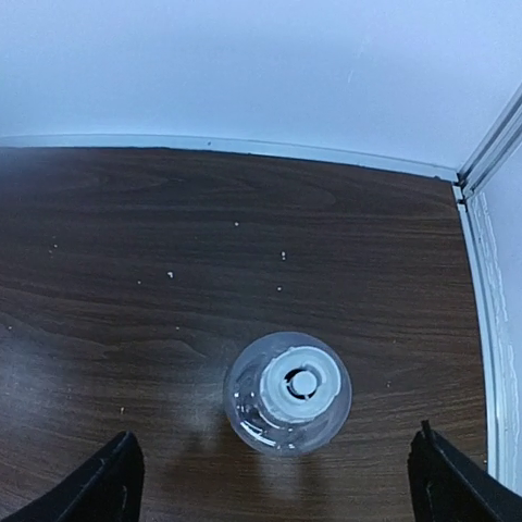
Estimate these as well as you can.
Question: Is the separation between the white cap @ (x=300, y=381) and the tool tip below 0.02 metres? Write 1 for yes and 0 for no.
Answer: 0

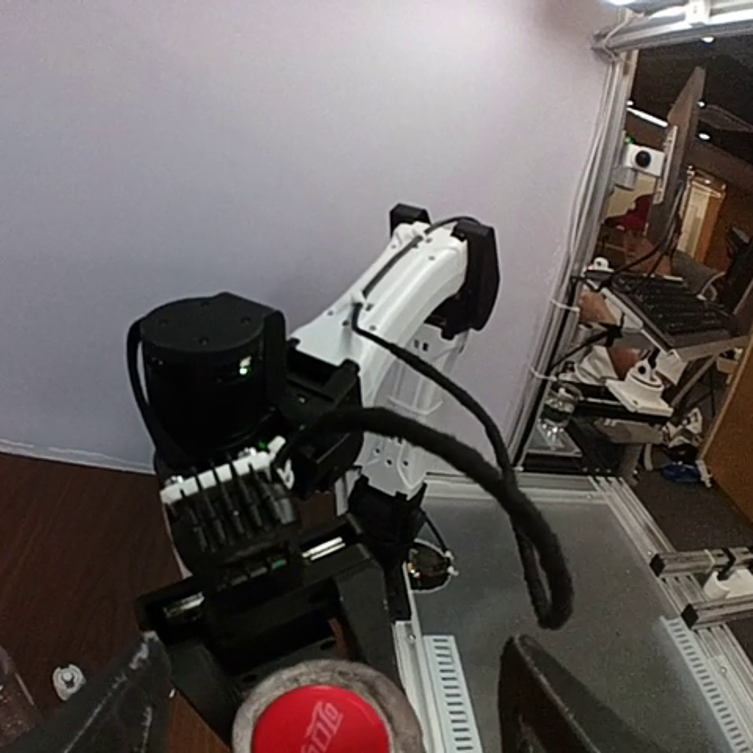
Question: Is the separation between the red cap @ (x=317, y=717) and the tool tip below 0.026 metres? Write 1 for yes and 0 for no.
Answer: 1

